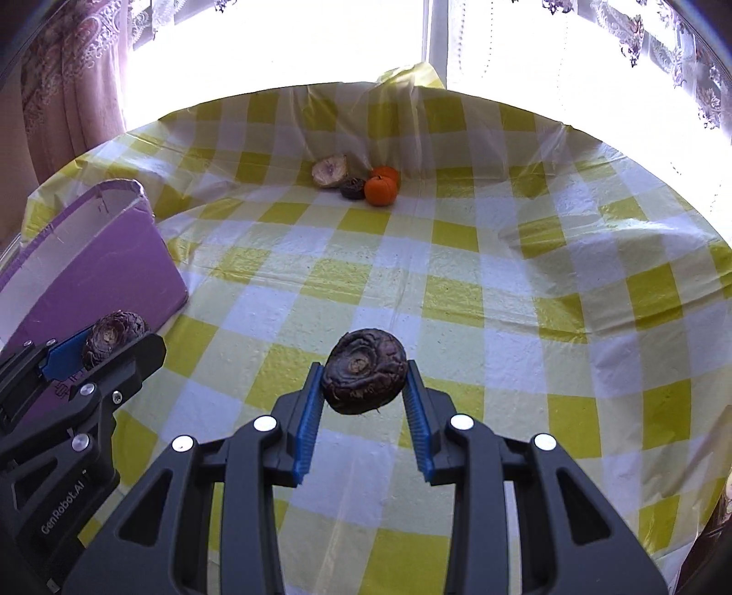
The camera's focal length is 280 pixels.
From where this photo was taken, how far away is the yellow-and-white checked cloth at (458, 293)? 26.1 cm
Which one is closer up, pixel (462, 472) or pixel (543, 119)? pixel (462, 472)
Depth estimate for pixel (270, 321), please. 23.7 cm
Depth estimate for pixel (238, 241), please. 32.1 cm
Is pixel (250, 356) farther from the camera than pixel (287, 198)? no
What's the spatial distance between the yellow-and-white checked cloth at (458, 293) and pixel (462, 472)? 21.4 cm
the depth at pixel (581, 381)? 18.8 cm
